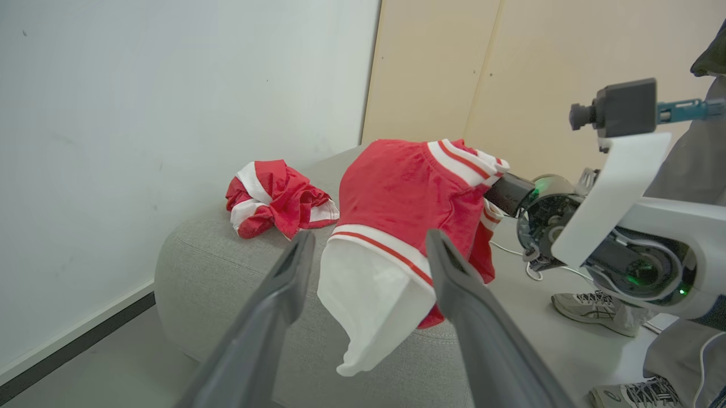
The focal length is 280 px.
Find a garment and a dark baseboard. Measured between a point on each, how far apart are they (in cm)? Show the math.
Garment: at (273, 199), depth ≈ 43.5 cm
Dark baseboard: at (76, 344), depth ≈ 53.2 cm
Gap across the image ≈ 53.7 cm
Depth gap = 53.2 - 43.5 = 9.7 cm
Straight-line distance = √(gap across the image² + depth gap²) = √(53.7² + 9.7²) = 54.6 cm
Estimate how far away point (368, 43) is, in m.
1.46
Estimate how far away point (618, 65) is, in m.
1.18
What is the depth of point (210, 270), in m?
0.41
